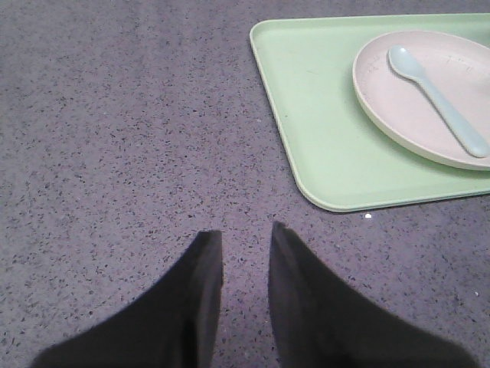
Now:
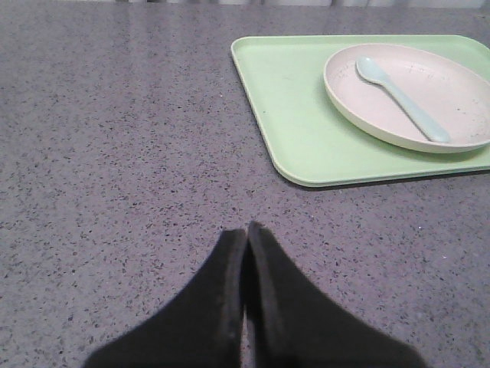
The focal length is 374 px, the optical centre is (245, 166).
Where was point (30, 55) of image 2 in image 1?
[33, 47]
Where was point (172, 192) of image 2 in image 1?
[189, 216]
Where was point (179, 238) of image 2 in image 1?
hidden
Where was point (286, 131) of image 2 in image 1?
[310, 140]
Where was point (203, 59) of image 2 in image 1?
[219, 48]
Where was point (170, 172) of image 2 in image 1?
[186, 192]
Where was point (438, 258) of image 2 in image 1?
[471, 296]
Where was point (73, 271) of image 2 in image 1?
[90, 312]
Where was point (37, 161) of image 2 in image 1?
[48, 180]
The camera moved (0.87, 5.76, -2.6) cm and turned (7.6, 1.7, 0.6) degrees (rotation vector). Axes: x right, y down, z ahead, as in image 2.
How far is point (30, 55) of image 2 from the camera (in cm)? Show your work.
In image 1: (33, 47)
Lens distortion: small
Without the rotation = (33, 47) rotated by (-7.6, -1.7, -0.6) degrees = (24, 100)
Shift in y = 100 - 55 = 45 px
Pixels from centre = 100 - 166 = -66 px
Depth = (focal length · move down - pixels from centre · move ahead) / shift = (374 · 5.76 - (-66) · (-2.6)) / 45 = (2154.24 - 171.6) / 45 = 1982.64 / 45 = 44.1 cm
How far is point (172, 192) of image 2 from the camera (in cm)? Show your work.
In image 1: (189, 216)
Lens distortion: small
Without the rotation = (189, 216) rotated by (-7.6, -1.7, -0.6) degrees = (177, 269)
Shift in y = 269 - 192 = 77 px
Pixels from centre = 269 - 166 = 103 px
Depth = (focal length · move down - pixels from centre · move ahead) / shift = (374 · 5.76 - 103 · (-2.6)) / 77 = (2154.24 - (-267.8)) / 77 = 2422.04 / 77 = 31.5 cm
